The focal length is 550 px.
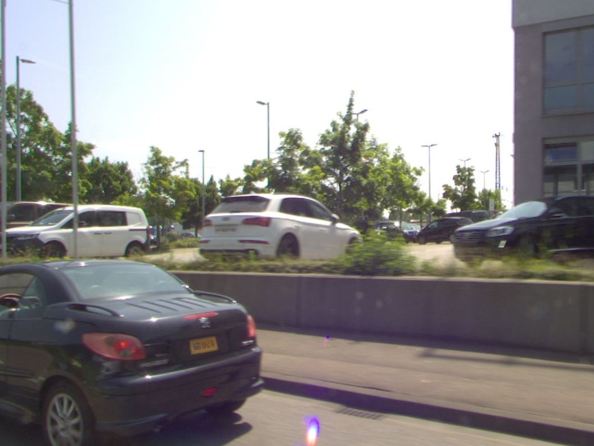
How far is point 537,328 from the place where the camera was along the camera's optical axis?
6.64 metres

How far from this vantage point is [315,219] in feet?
39.6

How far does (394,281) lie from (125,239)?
12.3 m

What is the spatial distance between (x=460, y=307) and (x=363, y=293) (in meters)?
1.50

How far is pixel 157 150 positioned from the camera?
3673 centimetres

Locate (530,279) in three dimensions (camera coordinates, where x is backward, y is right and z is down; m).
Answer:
(-7.14, 3.12, 0.72)

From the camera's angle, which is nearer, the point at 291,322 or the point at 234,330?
the point at 234,330

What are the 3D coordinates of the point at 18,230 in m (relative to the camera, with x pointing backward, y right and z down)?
(-16.01, -7.67, 0.21)

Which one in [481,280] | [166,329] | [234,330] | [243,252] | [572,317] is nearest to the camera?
[166,329]

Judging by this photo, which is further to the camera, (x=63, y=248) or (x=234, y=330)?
(x=63, y=248)

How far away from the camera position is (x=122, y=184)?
184ft

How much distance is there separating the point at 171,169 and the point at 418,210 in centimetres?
1778

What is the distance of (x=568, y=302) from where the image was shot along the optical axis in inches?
254

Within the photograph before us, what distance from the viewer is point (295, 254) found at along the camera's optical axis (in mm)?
10089

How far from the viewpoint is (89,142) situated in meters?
30.5

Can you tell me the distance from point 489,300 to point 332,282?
95.8 inches

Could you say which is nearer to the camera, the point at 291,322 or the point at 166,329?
the point at 166,329

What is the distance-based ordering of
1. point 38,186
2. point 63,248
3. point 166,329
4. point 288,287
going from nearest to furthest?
point 166,329 → point 288,287 → point 63,248 → point 38,186

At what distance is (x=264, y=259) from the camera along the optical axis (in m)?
10.5

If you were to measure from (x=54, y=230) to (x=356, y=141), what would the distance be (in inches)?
606

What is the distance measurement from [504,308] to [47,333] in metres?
5.30

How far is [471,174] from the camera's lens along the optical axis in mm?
49709

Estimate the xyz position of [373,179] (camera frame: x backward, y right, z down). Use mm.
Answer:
(-31623, 4446, -2411)
